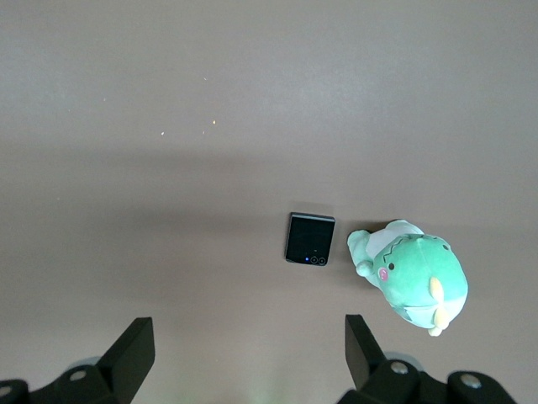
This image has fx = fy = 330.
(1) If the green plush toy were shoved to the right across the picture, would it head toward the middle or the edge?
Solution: the edge
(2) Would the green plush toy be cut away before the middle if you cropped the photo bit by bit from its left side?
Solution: no
